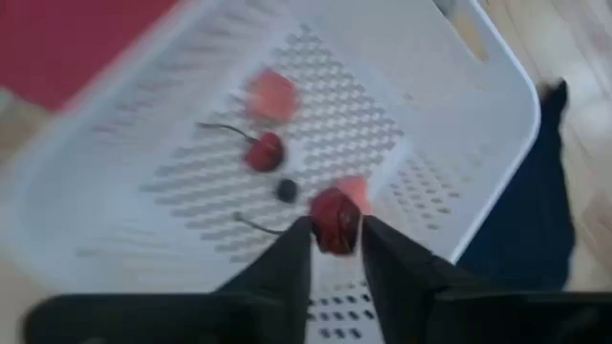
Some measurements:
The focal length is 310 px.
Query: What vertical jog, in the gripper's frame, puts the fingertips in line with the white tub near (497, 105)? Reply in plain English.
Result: The gripper's vertical error to the white tub near (497, 105), expressed in its own frame, is 3.0 cm up.
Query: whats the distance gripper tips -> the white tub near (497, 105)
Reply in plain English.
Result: Distance is 13.7 cm.
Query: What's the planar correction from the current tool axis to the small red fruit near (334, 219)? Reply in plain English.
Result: Move 0.1 cm left and 0.4 cm up to align with the small red fruit near (334, 219).
